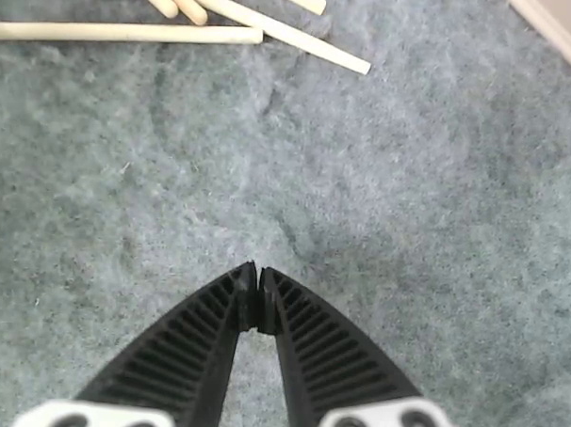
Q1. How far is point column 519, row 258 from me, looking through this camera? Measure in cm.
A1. 17.1 centimetres.

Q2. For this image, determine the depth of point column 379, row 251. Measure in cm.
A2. 16.6 centimetres.

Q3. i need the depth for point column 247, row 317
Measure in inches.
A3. 4.6 inches.

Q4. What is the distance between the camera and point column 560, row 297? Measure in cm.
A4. 17.3 centimetres.

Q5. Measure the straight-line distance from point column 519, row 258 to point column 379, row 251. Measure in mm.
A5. 58 millimetres.

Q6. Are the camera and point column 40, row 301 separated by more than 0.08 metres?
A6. Yes.

